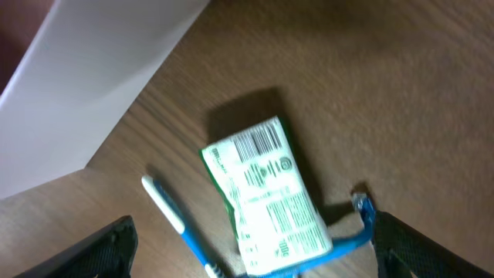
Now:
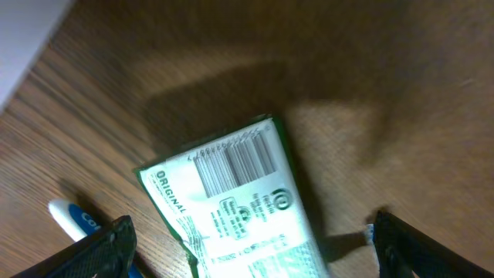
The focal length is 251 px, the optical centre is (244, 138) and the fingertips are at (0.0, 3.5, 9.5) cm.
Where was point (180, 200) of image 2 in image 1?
[225, 165]
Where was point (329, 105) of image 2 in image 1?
[317, 111]
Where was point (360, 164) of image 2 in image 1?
[341, 151]
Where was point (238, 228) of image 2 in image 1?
[259, 180]
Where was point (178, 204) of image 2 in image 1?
[224, 168]
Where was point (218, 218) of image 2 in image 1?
[248, 174]
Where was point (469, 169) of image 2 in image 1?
[420, 152]
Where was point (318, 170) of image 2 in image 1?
[313, 155]
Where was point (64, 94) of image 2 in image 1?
[156, 110]
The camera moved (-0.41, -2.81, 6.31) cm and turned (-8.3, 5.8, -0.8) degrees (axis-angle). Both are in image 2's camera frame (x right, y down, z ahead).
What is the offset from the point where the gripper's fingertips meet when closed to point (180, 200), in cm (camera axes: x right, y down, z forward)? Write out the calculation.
In image 1: (225, 165)
Lens distortion: small
With the camera's turn undone = (225, 165) rotated by (8.3, -5.8, 0.8) degrees = (199, 128)
Parallax in y = 128 - 200 = -72 px
Pixels from centre = 128 - 138 = -10 px
Depth = (focal length * move down - pixels from centre * move ahead) / parallax = (251 * (-2.81) - (-10) * 6.31) / (-72) = (-705.31 - (-63.1)) / (-72) = -642.21 / (-72) = 8.9 cm
Right of the camera = (x - centre x) * depth / focal length = (180 - 244) * 8.9 / 251 = -2.3 cm
Down from the camera = (y - centre y) * depth / focal length = (200 - 138) * 8.9 / 251 = 2.2 cm
Offset = (right, down, depth) - fingertips = (-2.3, 2.2, 8.9) - (0.0, 3.5, 9.5) = (-2.3, -1.3, -0.6) cm
Between the fingers? maybe
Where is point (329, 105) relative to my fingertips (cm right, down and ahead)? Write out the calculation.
In image 1: (317, 111)
Lens distortion: small
With the camera's turn undone = (317, 111) rotated by (8.3, -5.8, 0.8) degrees = (292, 75)
Parallax in x = 292 - 329 = -37 px
Pixels from centre = 292 - 244 = 48 px
Depth = (focal length * move right - pixels from centre * move ahead) / parallax = (251 * (-0.41) - 48 * 6.31) / (-37) = (-102.91 - 302.88) / (-37) = -405.79 / (-37) = 11.0 cm
Right of the camera = (x - centre x) * depth / focal length = (329 - 244) * 11.0 / 251 = 3.7 cm
Down from the camera = (y - centre y) * depth / focal length = (105 - 138) * 11.0 / 251 = -1.4 cm
Offset = (right, down, depth) - fingertips = (3.7, -1.4, 11.0) - (0.0, 3.5, 9.5) = (3.7, -4.9, 1.5) cm
Between the fingers? no
